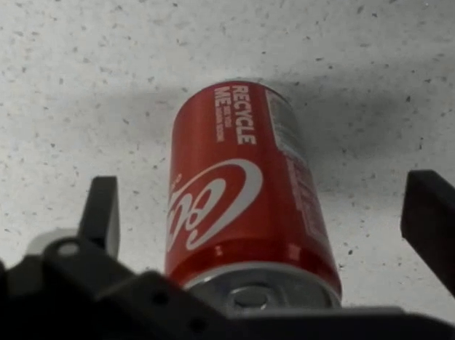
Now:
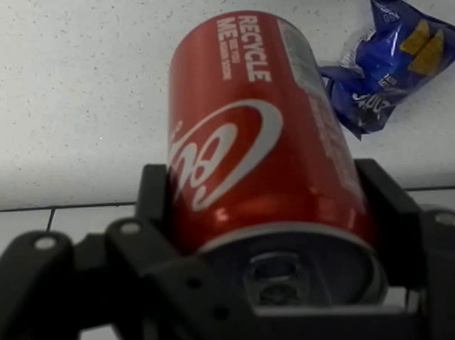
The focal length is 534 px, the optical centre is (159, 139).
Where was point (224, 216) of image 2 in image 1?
moved
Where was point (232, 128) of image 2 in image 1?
moved
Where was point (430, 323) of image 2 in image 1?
on the gripper
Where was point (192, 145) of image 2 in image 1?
moved
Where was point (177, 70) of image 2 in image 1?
moved
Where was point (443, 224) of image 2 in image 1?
on the gripper
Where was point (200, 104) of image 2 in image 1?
moved
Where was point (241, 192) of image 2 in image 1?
moved
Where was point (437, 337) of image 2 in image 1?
on the gripper
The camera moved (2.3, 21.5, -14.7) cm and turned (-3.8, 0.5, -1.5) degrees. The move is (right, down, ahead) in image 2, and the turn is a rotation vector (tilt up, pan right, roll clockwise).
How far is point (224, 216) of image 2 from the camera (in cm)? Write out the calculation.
Same point in image 1: it moved, so can't triangulate
Depth ≈ 12.0 cm
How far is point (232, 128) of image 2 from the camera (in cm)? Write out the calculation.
Same point in image 1: it moved, so can't triangulate
Depth ≈ 13.8 cm
